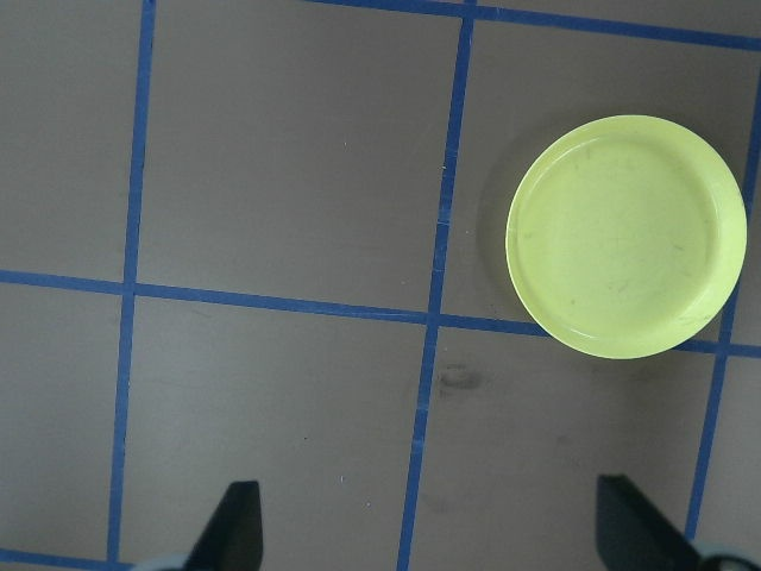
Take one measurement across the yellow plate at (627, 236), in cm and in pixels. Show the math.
Actual span ≈ 18.6 cm
Edge pixels: (626, 115), (626, 358)
Apparent span = 358 - 115 = 243 px
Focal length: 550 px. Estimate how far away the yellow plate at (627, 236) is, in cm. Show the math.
Depth = focal length · actual span / apparent span = 550 · 18.6 / 243 = 42.1 cm
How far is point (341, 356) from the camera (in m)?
0.444
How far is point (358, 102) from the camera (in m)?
0.424
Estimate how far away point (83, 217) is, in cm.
43.2
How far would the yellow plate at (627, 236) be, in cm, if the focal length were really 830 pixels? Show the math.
Depth = focal length · actual span / apparent span = 830 · 18.6 / 243 = 63.5 cm
